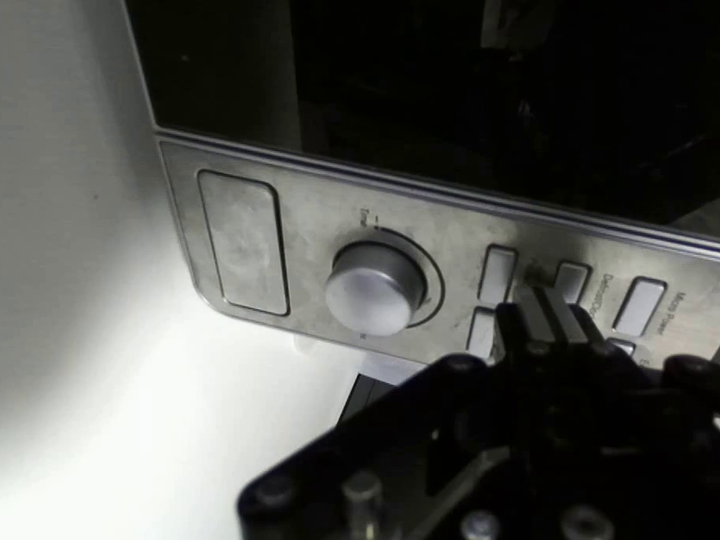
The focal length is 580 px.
Q: Could you estimate how far the large rectangular button seen at <240, 200> is from the camera (metres)?
A: 0.185 m
Q: Do you know how wide the round knob is (metres)?
A: 0.029 m
Q: Camera-to-round knob range (metres)?
A: 0.178 m
